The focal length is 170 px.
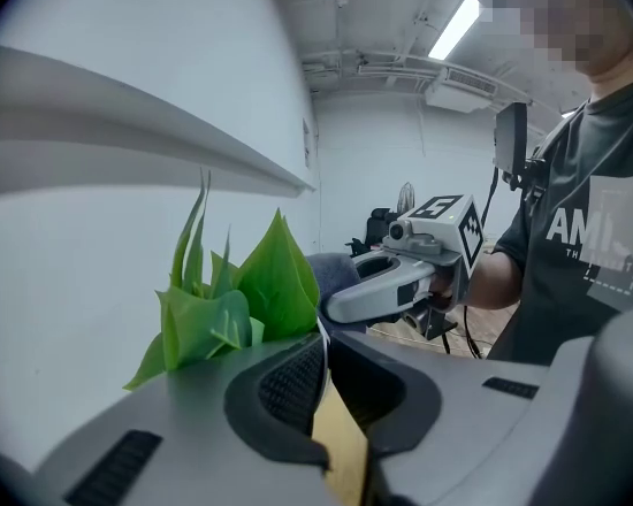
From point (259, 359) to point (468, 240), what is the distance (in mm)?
187

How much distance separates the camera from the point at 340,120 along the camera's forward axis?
2262 millimetres

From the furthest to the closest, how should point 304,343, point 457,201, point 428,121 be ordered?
point 428,121
point 457,201
point 304,343

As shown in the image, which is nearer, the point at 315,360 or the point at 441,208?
the point at 315,360

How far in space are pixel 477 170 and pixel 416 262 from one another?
3363 mm

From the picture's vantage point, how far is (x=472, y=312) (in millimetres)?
1611

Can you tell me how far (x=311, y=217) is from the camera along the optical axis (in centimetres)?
248.6

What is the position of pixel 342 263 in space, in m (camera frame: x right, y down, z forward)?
(0.023, 0.010, 0.150)

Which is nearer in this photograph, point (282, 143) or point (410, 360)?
point (410, 360)

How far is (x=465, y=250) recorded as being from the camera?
127 mm

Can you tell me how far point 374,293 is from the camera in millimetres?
127

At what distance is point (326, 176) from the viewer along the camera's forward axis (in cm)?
249.1

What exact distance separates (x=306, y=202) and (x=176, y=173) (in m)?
2.009

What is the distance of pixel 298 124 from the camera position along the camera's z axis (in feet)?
4.691

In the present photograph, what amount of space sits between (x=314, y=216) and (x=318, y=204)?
211mm

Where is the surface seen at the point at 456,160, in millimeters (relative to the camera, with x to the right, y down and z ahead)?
(2177, -1450, 2043)

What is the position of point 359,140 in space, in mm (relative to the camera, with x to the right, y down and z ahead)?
(640, -1698, 2289)

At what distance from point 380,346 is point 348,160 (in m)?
2.756

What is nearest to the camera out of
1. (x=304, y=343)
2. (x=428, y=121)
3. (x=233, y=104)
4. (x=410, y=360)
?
(x=410, y=360)

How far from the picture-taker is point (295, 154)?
52.19 inches

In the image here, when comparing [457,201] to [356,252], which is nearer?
[457,201]

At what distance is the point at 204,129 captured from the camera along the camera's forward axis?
40.0 cm

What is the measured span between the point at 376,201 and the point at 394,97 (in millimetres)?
1768
